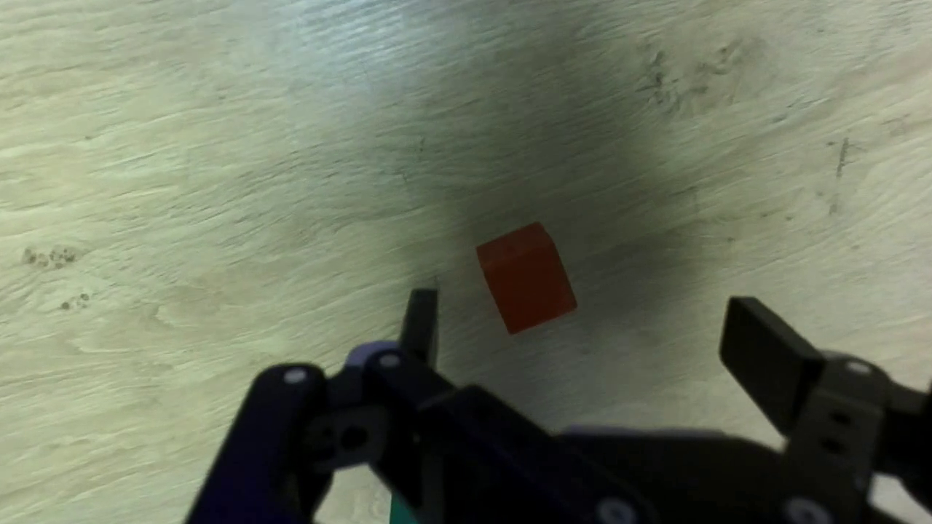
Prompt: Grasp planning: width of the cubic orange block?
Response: Just about 3.9 centimeters.

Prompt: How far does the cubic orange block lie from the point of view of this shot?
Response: Looks like 27.3 centimeters.

